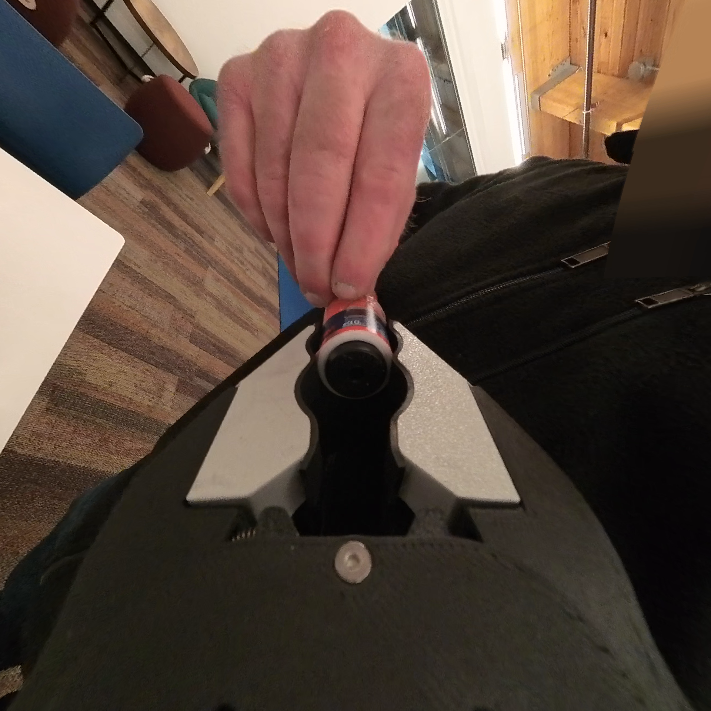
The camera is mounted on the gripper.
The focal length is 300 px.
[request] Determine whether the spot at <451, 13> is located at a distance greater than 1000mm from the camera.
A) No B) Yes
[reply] B
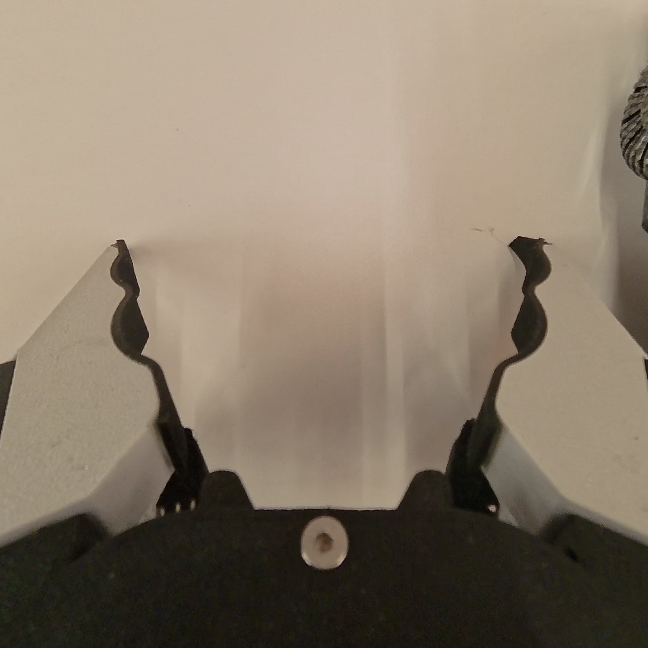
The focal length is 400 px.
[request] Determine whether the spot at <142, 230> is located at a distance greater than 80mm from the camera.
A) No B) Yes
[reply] B
